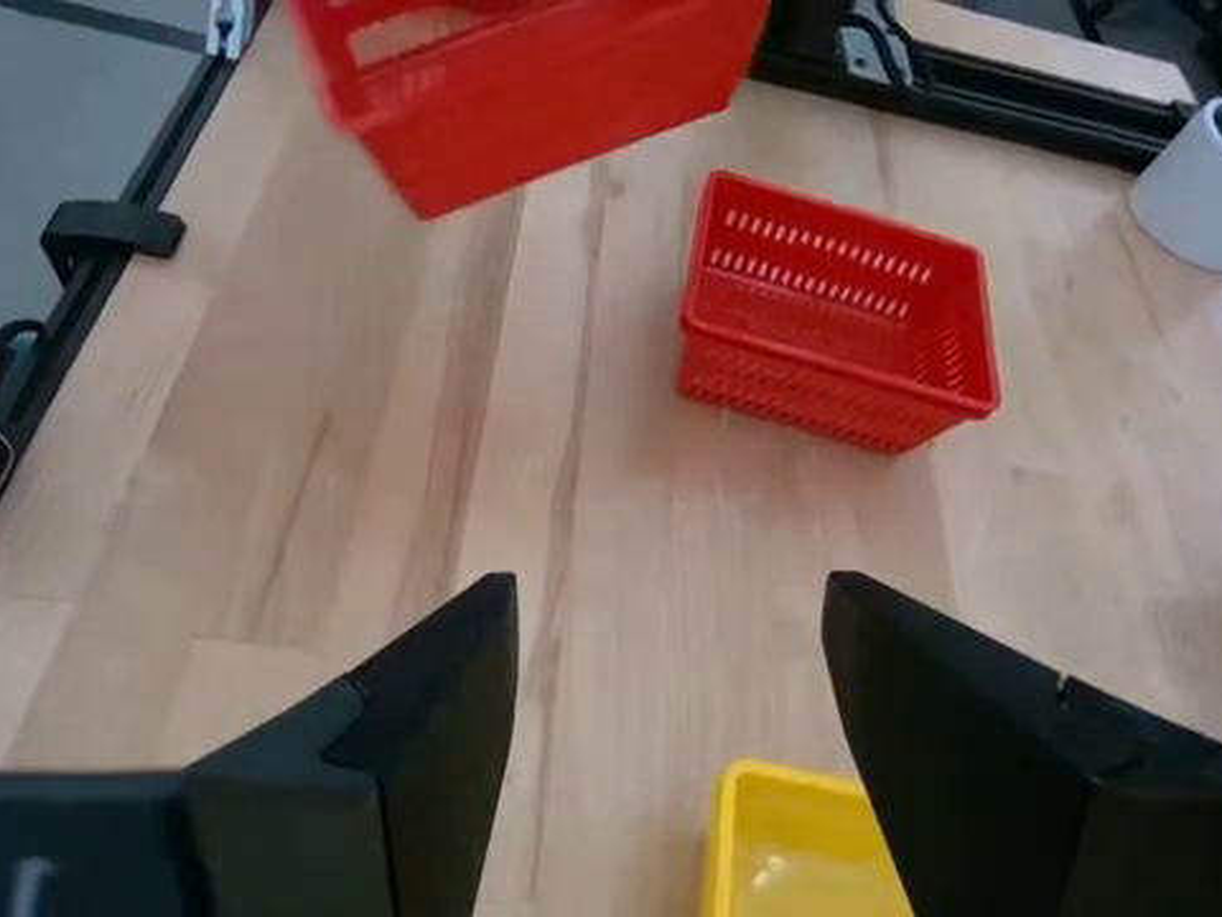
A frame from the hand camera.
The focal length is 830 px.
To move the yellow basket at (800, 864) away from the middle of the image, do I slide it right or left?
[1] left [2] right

[2]

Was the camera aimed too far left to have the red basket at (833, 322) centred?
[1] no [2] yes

[2]

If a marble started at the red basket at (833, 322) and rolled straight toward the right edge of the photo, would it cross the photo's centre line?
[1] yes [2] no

[2]

